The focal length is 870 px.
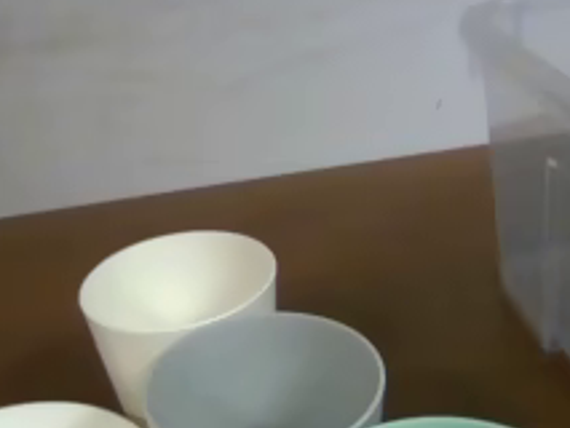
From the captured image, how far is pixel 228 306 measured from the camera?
1.196ft

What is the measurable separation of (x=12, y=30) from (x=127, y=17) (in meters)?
0.08

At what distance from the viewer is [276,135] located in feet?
2.03

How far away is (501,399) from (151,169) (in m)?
0.32

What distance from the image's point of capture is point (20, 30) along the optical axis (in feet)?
1.88

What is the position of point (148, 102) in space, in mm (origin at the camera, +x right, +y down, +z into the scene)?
(-95, -75, 600)

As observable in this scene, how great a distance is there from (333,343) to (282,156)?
0.34m

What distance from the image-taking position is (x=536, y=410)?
0.37m

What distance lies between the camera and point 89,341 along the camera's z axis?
1.499 feet

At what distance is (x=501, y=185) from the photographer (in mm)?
423

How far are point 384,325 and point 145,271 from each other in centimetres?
13.7

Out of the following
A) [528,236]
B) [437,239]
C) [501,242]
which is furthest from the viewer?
[437,239]

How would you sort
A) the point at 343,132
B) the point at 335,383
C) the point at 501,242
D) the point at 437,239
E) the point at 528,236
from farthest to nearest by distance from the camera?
the point at 343,132, the point at 437,239, the point at 501,242, the point at 528,236, the point at 335,383

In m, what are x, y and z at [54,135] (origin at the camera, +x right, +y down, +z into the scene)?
(-0.162, -0.055, 0.603)

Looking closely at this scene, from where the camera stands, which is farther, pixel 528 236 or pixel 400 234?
pixel 400 234

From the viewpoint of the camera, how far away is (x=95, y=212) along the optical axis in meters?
0.61

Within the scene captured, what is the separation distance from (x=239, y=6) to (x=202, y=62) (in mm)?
43

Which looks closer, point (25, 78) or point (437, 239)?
point (437, 239)

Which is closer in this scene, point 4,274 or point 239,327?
point 239,327

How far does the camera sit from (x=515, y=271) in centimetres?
43.4

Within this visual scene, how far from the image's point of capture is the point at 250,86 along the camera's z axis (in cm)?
60.2

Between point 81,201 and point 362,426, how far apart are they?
42.0cm

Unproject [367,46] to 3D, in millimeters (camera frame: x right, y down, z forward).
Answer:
(51, -108, 599)
